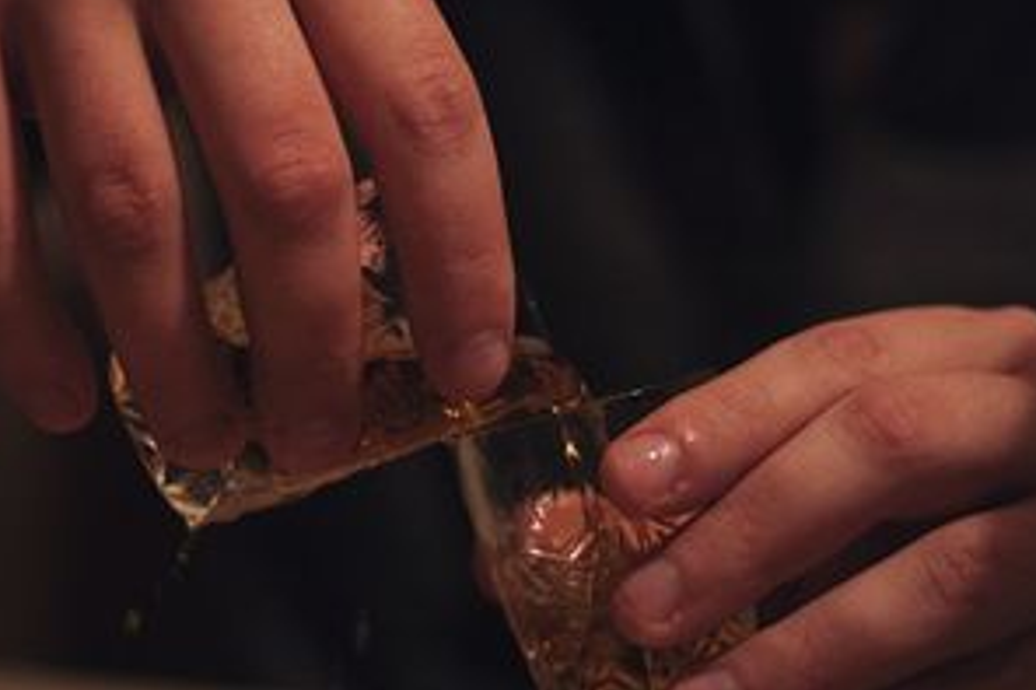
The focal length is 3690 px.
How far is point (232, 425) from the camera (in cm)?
63.1
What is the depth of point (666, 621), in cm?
64.1
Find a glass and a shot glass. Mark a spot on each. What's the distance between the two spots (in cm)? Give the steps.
Glass: at (383, 390), depth ≈ 64.5 cm
Shot glass: at (575, 590), depth ≈ 66.0 cm
Gap in the image plane ≈ 4.9 cm
Depth gap = 66.0 − 64.5 = 1.5 cm
Straight-line distance = √(gap in the image plane² + depth gap²) = √(4.9² + 1.5²) = 5.1 cm
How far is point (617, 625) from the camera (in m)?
0.648
